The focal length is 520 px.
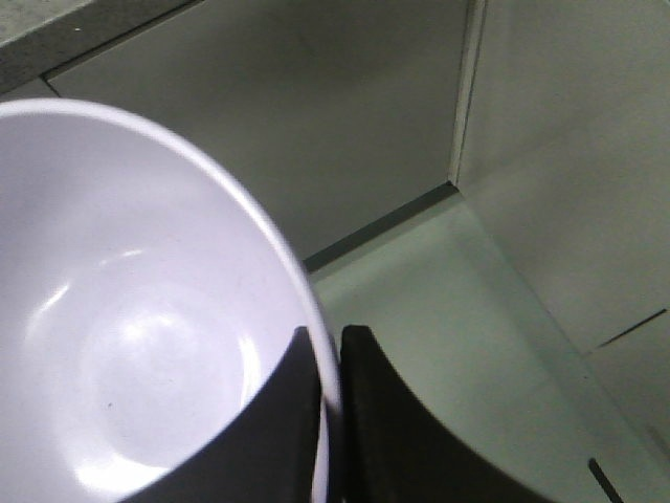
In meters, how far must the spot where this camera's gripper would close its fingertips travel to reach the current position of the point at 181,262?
0.058

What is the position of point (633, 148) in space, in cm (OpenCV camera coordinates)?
(33.9, -9.9, 59.1)

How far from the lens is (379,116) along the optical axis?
812mm

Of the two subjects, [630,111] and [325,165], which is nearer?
[630,111]

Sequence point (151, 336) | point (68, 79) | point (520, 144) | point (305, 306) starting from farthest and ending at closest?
1. point (520, 144)
2. point (68, 79)
3. point (151, 336)
4. point (305, 306)

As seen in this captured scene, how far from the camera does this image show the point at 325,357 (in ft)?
0.304

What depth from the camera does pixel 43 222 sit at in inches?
5.72

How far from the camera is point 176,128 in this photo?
23.62 inches

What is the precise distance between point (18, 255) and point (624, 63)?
1.910ft

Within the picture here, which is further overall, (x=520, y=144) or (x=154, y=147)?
(x=520, y=144)

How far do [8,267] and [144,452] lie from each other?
6.6cm

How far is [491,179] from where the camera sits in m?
0.965

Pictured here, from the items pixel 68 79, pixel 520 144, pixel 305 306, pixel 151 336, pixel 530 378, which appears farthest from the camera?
pixel 530 378

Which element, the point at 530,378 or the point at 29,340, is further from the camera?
the point at 530,378

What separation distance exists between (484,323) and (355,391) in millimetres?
1073

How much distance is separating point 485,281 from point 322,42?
2.272 ft

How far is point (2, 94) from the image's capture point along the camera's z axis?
0.471m

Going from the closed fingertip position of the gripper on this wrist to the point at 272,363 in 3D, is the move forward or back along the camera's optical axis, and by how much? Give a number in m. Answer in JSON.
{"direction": "forward", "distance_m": 0.023}

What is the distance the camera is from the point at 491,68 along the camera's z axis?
75.1 centimetres

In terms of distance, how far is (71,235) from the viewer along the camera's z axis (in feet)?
0.494

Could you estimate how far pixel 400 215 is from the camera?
3.971 feet

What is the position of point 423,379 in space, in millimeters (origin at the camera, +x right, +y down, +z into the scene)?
(185, 304, 1085)

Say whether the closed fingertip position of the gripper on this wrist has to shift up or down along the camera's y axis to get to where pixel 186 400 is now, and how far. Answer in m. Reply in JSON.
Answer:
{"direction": "down", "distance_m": 0.019}

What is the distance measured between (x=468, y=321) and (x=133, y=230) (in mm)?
1037

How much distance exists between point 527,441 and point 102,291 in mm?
1030

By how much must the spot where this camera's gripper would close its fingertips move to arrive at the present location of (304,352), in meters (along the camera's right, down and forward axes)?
(-0.006, -0.008, -0.025)

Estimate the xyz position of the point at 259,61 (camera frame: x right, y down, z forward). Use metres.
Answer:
(-0.089, -0.202, 0.603)
